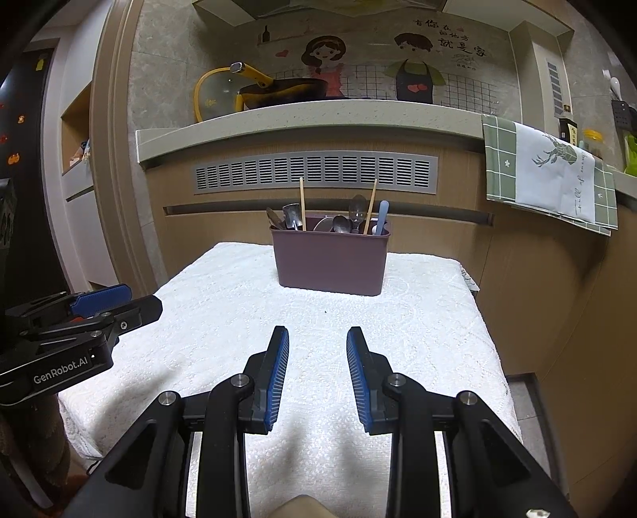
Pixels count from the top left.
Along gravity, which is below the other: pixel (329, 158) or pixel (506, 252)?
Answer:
pixel (506, 252)
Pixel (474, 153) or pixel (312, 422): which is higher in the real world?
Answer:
pixel (474, 153)
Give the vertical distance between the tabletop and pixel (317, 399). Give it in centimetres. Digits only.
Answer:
0
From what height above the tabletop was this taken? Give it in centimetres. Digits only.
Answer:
22
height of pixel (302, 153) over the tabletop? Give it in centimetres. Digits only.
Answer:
22
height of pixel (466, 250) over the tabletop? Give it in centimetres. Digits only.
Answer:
2
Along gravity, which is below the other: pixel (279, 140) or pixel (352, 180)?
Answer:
pixel (352, 180)
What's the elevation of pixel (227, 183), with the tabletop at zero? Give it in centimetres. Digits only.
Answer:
16
